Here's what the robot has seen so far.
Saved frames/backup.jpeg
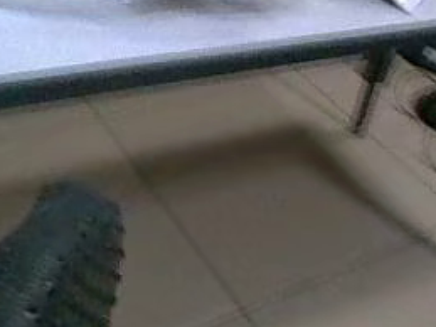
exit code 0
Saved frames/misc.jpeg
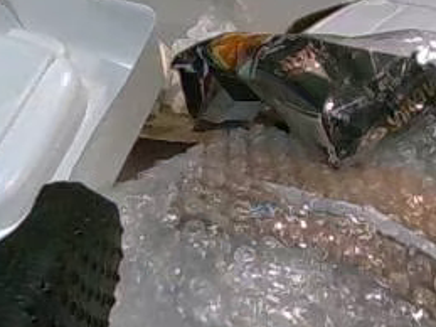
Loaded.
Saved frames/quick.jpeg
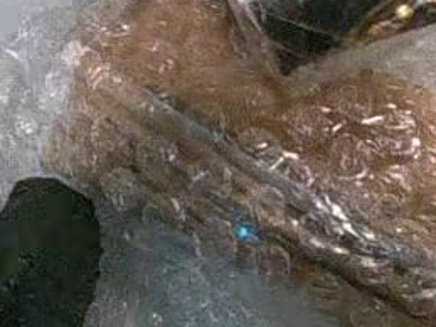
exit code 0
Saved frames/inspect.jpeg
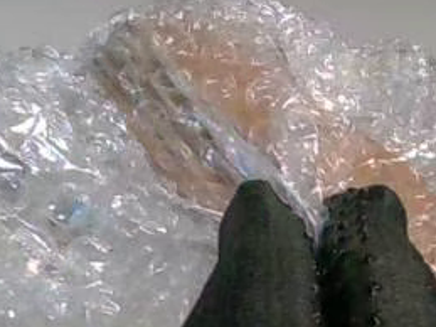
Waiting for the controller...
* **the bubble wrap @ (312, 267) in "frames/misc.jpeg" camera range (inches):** 6.4
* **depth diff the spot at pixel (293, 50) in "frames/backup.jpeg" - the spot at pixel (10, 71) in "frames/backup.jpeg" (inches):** 2.5
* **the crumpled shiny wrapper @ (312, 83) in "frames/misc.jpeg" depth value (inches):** 7.7
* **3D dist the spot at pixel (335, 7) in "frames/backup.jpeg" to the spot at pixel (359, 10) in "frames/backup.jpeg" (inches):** 0.6
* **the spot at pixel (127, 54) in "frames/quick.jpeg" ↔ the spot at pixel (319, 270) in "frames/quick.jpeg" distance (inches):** 1.5
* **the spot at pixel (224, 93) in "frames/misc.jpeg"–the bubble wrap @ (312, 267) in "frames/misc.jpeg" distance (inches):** 3.2
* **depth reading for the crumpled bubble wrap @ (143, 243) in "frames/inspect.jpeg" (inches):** 4.6
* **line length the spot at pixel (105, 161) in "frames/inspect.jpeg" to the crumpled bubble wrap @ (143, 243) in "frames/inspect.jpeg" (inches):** 0.7
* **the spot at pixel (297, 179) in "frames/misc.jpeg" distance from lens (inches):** 7.1
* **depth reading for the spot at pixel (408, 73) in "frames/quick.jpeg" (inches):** 3.8
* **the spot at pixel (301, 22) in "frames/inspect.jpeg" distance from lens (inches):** 5.6
